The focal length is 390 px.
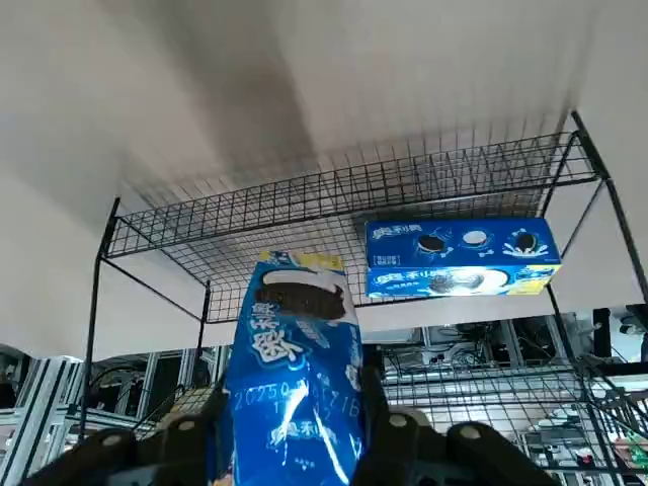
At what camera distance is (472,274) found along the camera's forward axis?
360mm

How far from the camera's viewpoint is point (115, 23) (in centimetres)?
22.9

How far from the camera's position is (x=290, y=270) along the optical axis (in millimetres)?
184

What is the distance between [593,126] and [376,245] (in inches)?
7.66

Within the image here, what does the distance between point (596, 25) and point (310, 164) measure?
0.209m

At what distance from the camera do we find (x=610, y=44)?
0.792 feet

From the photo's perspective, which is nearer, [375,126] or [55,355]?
[375,126]

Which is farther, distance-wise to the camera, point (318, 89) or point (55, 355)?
point (55, 355)

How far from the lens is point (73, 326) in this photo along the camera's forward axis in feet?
2.116

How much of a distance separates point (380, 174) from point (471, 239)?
0.107 metres

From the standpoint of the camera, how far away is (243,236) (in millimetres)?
414

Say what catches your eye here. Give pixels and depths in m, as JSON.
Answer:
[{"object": "blue box", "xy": [461, 256], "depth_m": 0.354}, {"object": "shelves", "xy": [343, 193], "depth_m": 0.356}, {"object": "blue snack packet", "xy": [296, 376], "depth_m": 0.128}]

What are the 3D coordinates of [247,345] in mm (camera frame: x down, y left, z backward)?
(36, 28, -140)

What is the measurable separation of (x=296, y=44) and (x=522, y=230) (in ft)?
0.857

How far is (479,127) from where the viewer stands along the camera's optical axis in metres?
0.296

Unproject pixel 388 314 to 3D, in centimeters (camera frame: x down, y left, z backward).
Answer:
(10.9, -9.8, -61.2)

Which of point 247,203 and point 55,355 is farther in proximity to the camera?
point 55,355

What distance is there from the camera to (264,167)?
331 millimetres
